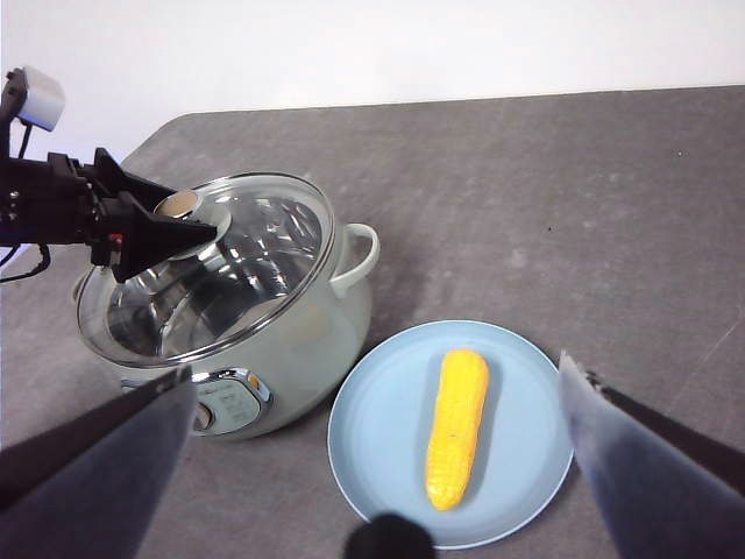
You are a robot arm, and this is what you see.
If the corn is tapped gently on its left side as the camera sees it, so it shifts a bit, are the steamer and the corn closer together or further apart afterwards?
further apart

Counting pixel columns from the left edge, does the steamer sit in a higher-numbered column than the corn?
no

